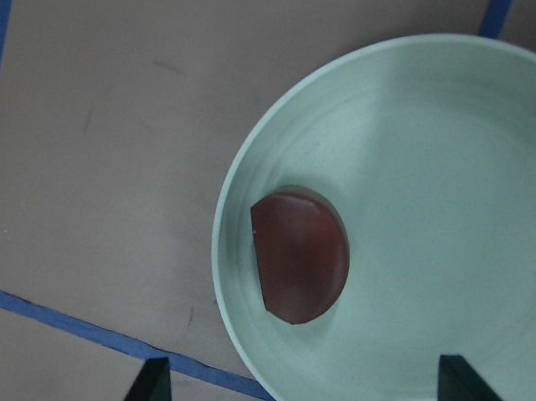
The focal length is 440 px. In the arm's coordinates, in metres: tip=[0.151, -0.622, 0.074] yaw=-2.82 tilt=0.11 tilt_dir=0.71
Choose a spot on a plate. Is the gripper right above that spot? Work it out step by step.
Plate: at (432, 136)
Where the gripper would land: (303, 323)
Gap right in the picture ~ 0.061 m
Gap up in the picture ~ 0.083 m
Picture right, in the arm's axes = (cos(yaw), sin(yaw)) = (cos(-2.82), sin(-2.82)) = (-0.949, -0.316)
Picture up, in the arm's axes = (-sin(yaw), cos(yaw)) = (0.316, -0.949)
Move = gap right * picture right + gap up * picture up = 0.061 * (-0.949, -0.316) + 0.083 * (0.316, -0.949) = (-0.032, -0.098) m
New position = tip + move = (0.151, -0.622) + (-0.032, -0.098) = (0.119, -0.720) m
Distance to move = sqrt((-0.032)**2 + (-0.098)**2) = 0.103 m
Lined up (within 0.02 m)? 0.103 >= 0.02, so no
